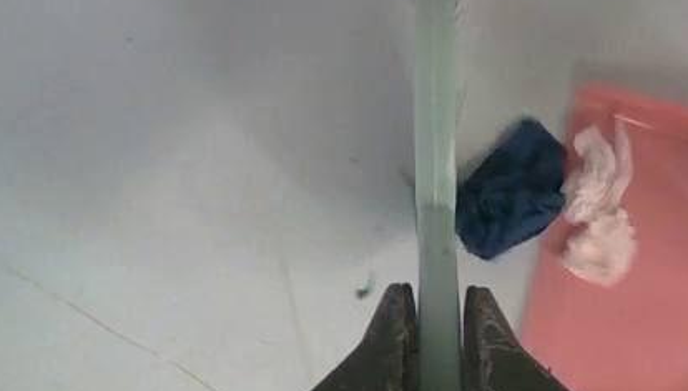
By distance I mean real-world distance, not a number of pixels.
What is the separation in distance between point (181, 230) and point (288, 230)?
4.0 cm

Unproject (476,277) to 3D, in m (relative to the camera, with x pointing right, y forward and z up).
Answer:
(0.055, 0.291, -0.034)

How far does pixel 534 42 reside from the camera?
0.963ft

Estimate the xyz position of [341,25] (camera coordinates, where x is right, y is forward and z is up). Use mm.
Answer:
(0, 293, 68)

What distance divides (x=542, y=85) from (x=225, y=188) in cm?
13.6

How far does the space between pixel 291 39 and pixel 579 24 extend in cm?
12.0

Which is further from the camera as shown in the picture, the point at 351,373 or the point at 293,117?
the point at 293,117

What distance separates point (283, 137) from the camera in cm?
29.2

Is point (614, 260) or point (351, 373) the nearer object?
point (351, 373)

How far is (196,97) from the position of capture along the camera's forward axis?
291 millimetres

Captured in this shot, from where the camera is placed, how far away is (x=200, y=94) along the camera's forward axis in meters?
0.292

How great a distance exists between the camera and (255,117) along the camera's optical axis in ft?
0.956

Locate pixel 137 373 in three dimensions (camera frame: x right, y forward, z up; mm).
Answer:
(-78, 289, -69)

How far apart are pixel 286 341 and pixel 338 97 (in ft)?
0.327

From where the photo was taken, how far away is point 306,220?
0.955 feet

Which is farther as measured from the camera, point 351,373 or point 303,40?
point 303,40

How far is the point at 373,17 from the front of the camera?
293 mm

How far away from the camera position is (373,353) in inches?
3.97

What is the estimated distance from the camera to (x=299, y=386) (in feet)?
0.951

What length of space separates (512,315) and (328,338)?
77 millimetres
